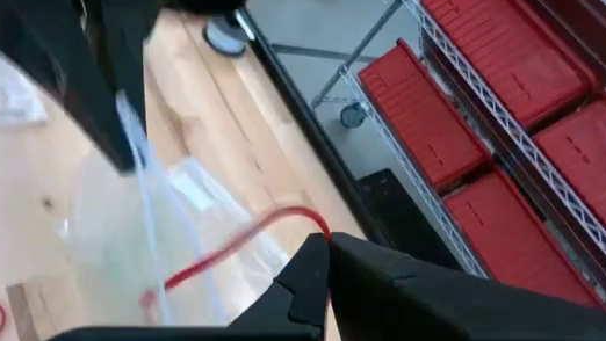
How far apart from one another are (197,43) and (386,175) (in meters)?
0.515

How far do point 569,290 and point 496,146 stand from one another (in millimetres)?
472

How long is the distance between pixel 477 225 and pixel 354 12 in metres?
2.297

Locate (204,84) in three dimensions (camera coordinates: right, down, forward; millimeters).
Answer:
(-125, -109, 476)

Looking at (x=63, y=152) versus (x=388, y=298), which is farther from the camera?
(x=63, y=152)

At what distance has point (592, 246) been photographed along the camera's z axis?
3.359 feet

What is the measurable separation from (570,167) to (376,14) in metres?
2.576

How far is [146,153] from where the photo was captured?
0.132 m

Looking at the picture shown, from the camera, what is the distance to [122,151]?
133mm

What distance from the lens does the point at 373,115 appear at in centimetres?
144.8

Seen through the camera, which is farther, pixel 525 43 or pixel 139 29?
pixel 525 43

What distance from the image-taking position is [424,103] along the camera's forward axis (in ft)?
4.441

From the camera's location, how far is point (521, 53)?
1109 millimetres

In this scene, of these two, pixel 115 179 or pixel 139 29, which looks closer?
pixel 139 29

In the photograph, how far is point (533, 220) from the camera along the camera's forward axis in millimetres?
1162

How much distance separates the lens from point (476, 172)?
130.0 cm

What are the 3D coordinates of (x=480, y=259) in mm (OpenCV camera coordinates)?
(573, 289, 1227)
